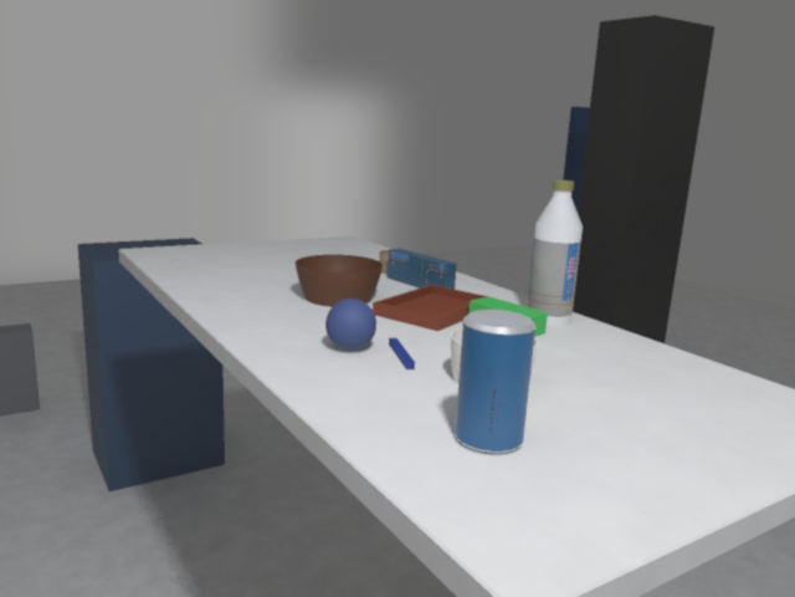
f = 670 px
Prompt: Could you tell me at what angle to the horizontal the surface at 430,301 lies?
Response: About 1°

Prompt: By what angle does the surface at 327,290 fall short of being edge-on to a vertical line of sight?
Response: About 17°

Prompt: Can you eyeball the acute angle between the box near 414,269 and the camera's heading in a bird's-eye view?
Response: About 42°

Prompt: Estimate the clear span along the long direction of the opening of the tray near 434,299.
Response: About 154 millimetres

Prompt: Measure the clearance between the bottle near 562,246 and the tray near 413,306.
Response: About 60 millimetres

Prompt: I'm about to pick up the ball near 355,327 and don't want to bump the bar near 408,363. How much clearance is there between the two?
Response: About 26 millimetres

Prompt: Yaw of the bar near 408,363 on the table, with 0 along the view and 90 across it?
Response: About 15°

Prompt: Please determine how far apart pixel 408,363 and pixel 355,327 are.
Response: About 82 millimetres

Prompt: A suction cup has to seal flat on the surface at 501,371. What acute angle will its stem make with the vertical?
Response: About 90°

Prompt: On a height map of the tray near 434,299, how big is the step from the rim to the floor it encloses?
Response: About 13 millimetres

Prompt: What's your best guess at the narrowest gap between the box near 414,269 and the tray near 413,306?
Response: About 12 millimetres

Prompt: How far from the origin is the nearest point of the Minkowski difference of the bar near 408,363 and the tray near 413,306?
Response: About 89 millimetres

